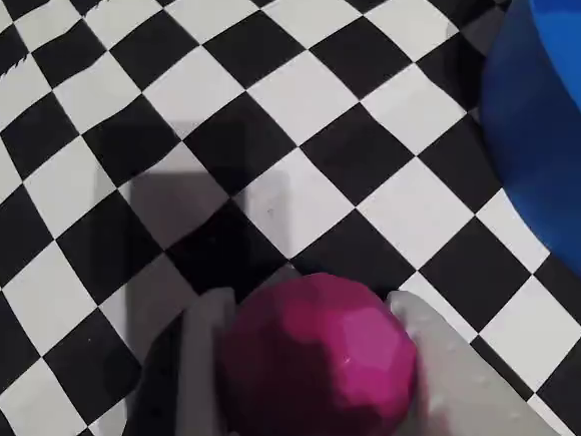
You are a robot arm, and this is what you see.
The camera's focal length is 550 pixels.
Going straight from the surface at (279, 319) to the surface at (524, 88) covers 6.9 centimeters.
Looking through the camera, the surface at (36, 352) is about 11.2 centimeters away.
Measured point to point, the surface at (36, 352) and the surface at (132, 249) are 3.6 centimeters apart.
The surface at (132, 249) sits 12.0 centimeters from the camera.
